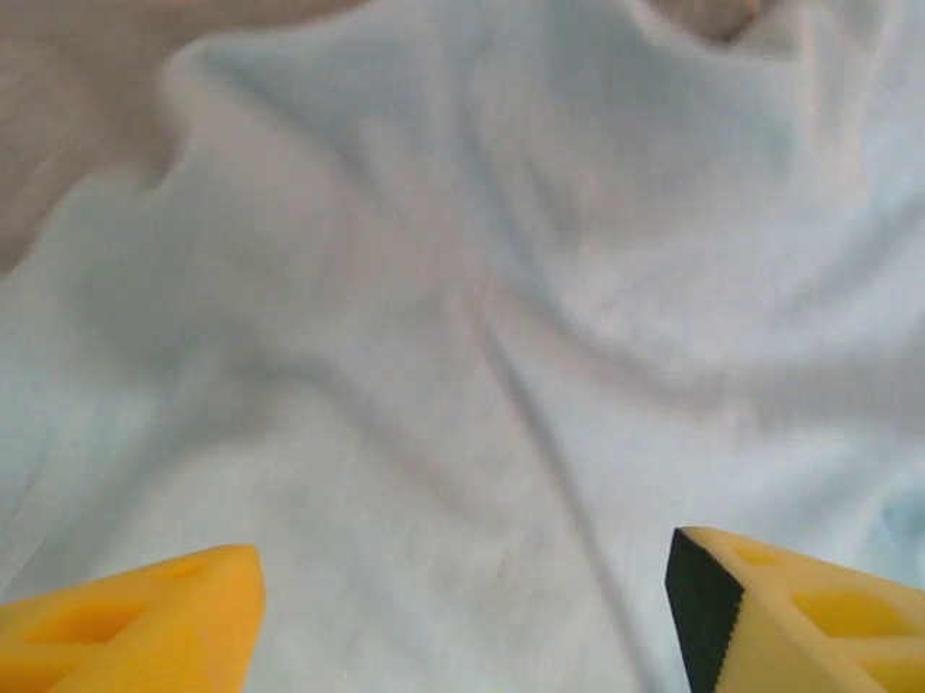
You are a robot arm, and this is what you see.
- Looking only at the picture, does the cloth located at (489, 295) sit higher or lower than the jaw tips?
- higher
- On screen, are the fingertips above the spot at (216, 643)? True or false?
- true
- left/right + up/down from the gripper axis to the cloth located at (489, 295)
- right 0.6 cm; up 2.4 cm
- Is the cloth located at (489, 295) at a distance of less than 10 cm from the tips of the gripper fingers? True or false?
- true
